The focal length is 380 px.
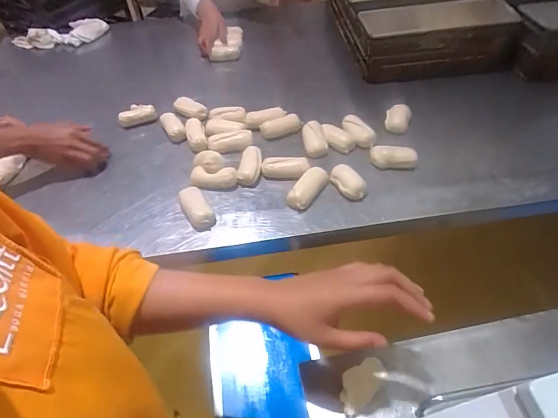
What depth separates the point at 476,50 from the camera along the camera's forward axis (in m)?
0.857

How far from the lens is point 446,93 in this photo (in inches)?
34.50

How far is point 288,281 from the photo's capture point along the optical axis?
36.7 cm

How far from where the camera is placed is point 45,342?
0.198 meters

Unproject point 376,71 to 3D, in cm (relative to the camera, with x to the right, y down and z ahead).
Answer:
(23.3, -33.2, 92.1)

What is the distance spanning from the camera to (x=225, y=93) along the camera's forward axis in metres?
1.459

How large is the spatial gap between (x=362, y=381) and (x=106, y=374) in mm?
290

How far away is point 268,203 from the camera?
0.726 metres

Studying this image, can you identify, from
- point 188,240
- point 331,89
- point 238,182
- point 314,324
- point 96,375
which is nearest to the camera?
point 96,375

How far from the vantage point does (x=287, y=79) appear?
4.149 ft

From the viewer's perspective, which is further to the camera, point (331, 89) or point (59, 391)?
point (331, 89)

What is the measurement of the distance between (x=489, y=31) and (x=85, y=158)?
91.5 cm

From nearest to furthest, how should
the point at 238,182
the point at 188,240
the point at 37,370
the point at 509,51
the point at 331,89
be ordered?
1. the point at 37,370
2. the point at 188,240
3. the point at 238,182
4. the point at 509,51
5. the point at 331,89

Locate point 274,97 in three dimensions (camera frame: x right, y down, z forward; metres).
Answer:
(-0.018, -0.396, 1.345)

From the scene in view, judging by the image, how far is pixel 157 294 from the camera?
37.9cm

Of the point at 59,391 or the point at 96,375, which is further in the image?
the point at 96,375

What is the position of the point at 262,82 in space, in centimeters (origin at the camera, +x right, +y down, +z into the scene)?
(-6.1, -44.7, 134.1)

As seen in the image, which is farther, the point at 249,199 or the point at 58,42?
the point at 58,42

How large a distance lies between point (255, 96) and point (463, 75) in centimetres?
72.4

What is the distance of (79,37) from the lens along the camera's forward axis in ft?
3.975

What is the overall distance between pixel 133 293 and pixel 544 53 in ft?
3.011

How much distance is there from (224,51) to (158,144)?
416 mm

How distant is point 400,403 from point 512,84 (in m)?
0.739
